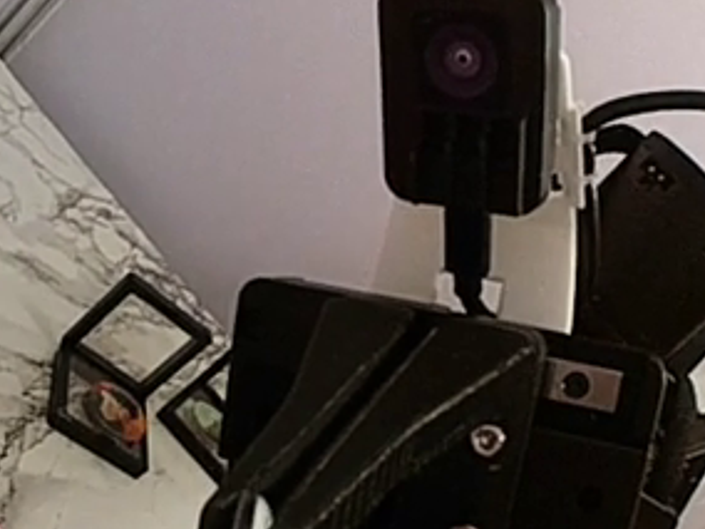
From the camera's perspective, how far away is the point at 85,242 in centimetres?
64.9

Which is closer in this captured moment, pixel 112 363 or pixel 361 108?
pixel 112 363

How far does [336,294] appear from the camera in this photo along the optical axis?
0.19 meters

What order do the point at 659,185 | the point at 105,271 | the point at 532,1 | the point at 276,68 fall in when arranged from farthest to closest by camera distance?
the point at 276,68 > the point at 105,271 > the point at 659,185 > the point at 532,1

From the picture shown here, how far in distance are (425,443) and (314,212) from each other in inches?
25.14

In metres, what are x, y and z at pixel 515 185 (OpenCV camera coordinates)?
(0.034, -0.017, 0.173)

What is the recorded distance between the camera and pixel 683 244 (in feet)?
0.78

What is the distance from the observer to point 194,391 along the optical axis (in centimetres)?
59.7

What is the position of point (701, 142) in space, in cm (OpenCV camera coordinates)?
(31.4, -10.9, 70.6)

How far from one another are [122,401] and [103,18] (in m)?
0.47

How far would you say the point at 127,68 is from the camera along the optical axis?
2.620 ft

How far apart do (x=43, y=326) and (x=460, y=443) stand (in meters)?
0.41

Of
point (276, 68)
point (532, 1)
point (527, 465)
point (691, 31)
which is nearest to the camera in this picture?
point (532, 1)

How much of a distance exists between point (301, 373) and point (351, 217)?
619 millimetres

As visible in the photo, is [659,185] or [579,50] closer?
[659,185]

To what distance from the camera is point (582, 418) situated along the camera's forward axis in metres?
0.18

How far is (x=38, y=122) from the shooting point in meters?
0.74

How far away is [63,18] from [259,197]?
286mm

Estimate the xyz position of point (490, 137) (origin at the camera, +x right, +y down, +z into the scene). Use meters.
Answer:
(0.029, -0.026, 0.171)

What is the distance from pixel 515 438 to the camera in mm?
164

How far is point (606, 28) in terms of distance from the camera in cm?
71.4

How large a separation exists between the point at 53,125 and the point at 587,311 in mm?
707

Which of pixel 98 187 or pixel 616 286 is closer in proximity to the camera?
pixel 616 286
